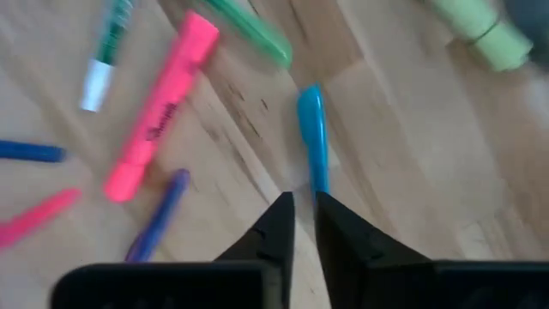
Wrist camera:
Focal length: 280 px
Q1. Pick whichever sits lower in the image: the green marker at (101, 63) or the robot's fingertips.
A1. The robot's fingertips

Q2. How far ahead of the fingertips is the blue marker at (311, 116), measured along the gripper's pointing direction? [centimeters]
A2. Roughly 7.1 cm

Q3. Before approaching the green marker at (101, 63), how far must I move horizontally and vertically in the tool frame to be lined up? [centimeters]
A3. 11.3 cm left, 5.0 cm up

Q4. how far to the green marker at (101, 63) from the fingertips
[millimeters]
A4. Roughly 141 mm

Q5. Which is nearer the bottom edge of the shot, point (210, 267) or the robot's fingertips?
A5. Point (210, 267)

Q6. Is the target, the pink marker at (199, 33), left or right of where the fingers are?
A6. Left

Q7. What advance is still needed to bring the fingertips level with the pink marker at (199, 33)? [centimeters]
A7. Roughly 6.6 cm

